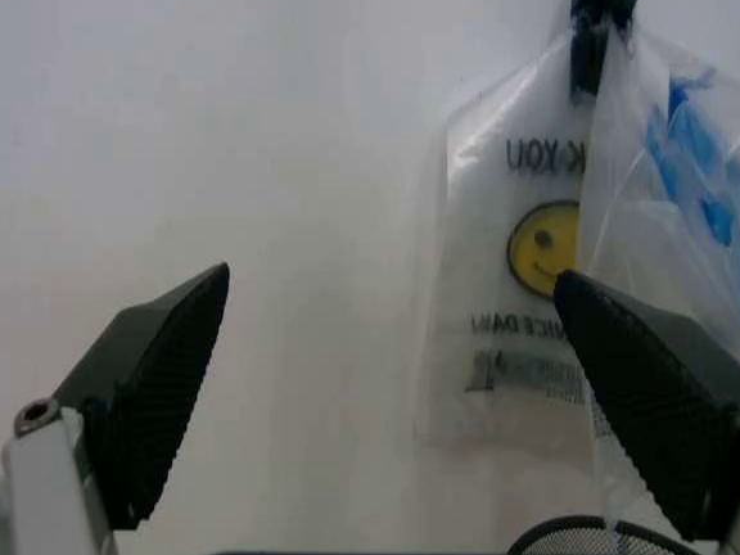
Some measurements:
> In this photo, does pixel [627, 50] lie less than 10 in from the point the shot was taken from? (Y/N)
N
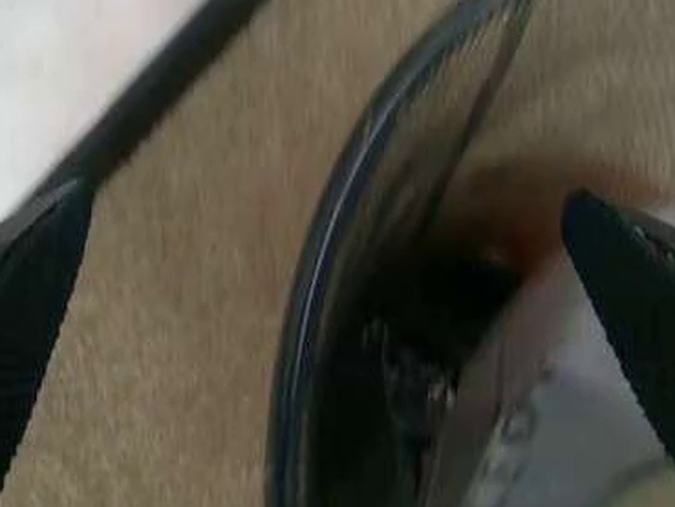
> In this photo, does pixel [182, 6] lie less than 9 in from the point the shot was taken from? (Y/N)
N
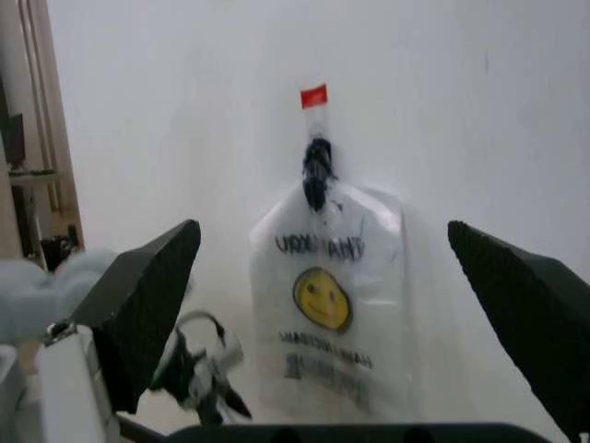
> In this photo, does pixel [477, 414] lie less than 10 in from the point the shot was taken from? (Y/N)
N
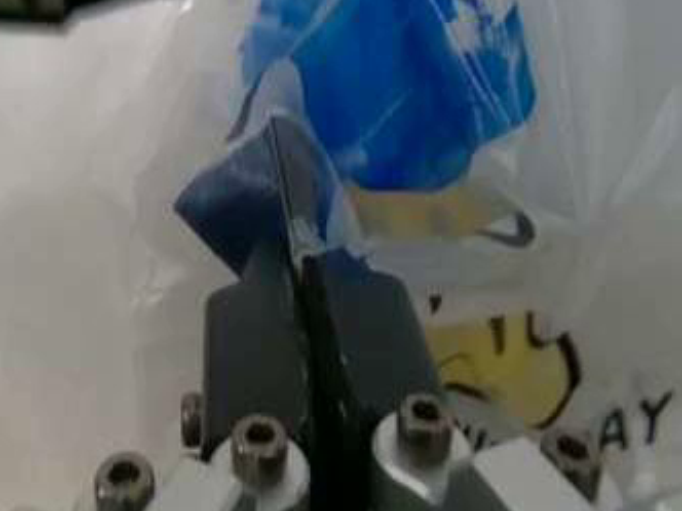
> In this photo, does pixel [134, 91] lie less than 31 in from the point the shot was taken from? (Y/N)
Y
